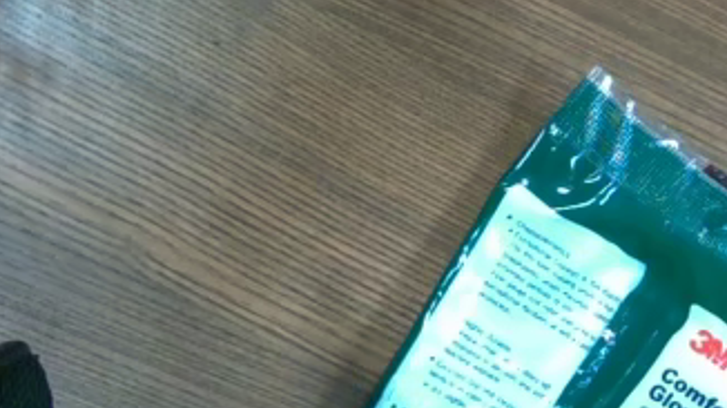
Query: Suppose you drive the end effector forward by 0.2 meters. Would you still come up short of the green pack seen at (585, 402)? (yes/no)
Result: No
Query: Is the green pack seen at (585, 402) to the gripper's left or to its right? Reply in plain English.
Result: Hmm, right.
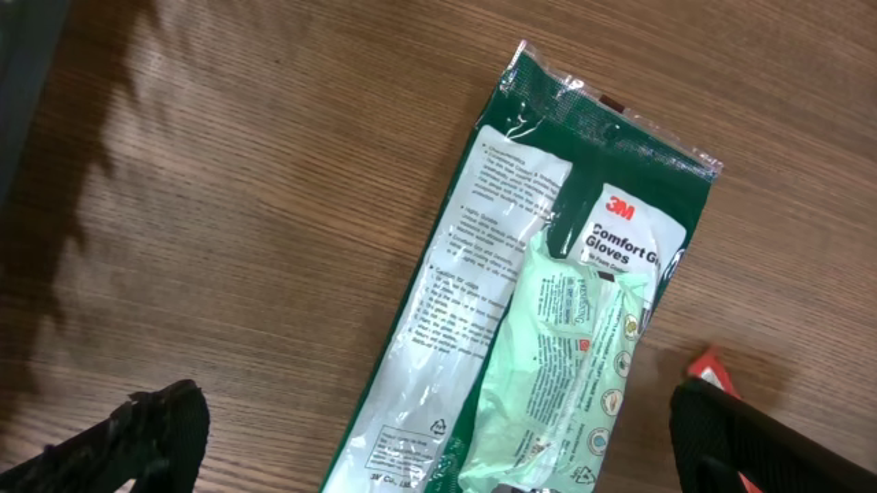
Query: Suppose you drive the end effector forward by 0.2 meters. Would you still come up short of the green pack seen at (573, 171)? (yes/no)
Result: No
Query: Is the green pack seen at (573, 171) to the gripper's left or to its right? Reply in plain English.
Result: Hmm, right.
